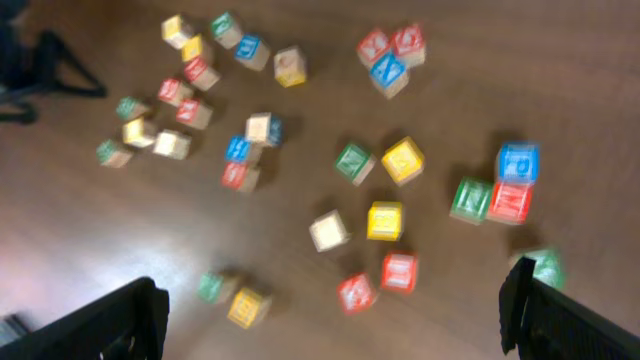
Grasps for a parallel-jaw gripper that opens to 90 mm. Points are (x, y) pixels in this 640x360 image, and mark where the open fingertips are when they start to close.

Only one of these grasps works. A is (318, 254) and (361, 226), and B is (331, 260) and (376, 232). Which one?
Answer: A

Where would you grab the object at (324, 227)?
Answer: [[315, 241], [354, 222]]

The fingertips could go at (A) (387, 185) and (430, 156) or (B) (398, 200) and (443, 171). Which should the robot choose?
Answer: A

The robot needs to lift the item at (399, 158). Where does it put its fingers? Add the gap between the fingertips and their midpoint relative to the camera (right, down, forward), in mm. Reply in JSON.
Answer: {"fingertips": [[385, 180], [425, 150]], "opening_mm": 53, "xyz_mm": [98, -14, 360]}

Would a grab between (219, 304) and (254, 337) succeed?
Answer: No

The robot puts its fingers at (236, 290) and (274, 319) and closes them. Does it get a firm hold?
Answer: Yes

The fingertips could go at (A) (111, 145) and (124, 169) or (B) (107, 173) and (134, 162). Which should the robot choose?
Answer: A

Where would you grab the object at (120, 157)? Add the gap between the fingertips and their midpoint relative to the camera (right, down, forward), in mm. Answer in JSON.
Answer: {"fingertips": [[112, 170], [129, 147]], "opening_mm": 48, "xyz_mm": [-316, -32, 518]}

